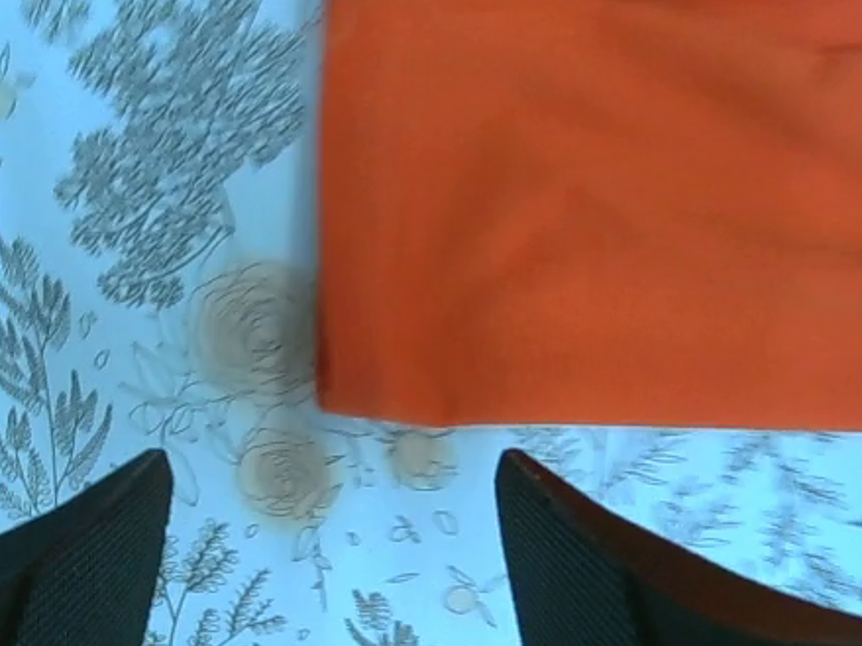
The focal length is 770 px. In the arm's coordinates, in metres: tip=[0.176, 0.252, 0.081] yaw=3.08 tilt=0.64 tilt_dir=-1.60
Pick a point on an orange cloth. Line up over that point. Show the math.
Orange cloth: pixel (645, 126)
Spot straight below the gripper: (340, 390)
Gap right in the picture ≈ 0.075 m
Gap up in the picture ≈ 0.068 m
Picture right, in the arm's axes = (cos(yaw), sin(yaw)) = (cos(3.08), sin(3.08)) = (-0.998, 0.062)
Picture up, in the arm's axes = (-sin(yaw), cos(yaw)) = (-0.062, -0.998)
Move = gap right * picture right + gap up * picture up = 0.075 * (-0.998, 0.062) + 0.068 * (-0.062, -0.998) = (-0.079, -0.063) m
New position = tip + move = (0.176, 0.252) + (-0.079, -0.063) = (0.097, 0.189) m
Distance to move = sqrt((-0.079)^2 + (-0.063)^2) = 0.101 m
Already lined up (within 0.02 m)? 0.101 >= 0.02, so no
